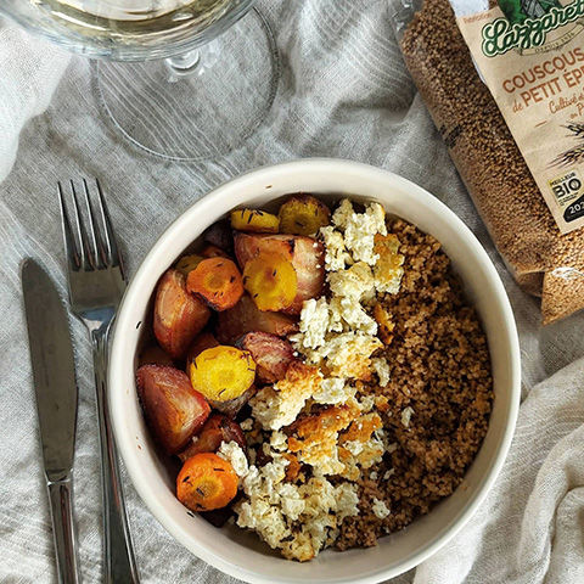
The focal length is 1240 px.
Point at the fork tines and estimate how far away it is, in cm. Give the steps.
Location: (91, 237)
Edge pixels: (72, 180), (99, 269)
Apparent span = sqrt((99 - 72)**2 + (269 - 180)**2) = 93 px
True span ~ 4.1 cm
Distance = focal length * true span / apparent span = 1240 * 4.1 / 93 = 54.7 cm
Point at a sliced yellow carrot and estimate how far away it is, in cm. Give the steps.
Location: (223, 372)
Edge pixels: (191, 377), (254, 369)
Apparent span = sqrt((254 - 191)**2 + (377 - 369)**2) = 64 px
True span ~ 2.5 cm
Distance = focal length * true span / apparent span = 1240 * 2.5 / 64 = 48.4 cm
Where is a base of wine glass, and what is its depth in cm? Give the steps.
Location: (196, 94)
Edge pixels: (111, 121), (279, 65)
Apparent span = sqrt((279 - 111)**2 + (121 - 65)**2) = 177 px
True span ~ 8.3 cm
Distance = focal length * true span / apparent span = 1240 * 8.3 / 177 = 58.1 cm
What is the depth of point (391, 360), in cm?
51.3
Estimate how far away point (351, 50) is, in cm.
57.1
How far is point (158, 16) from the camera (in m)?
0.489
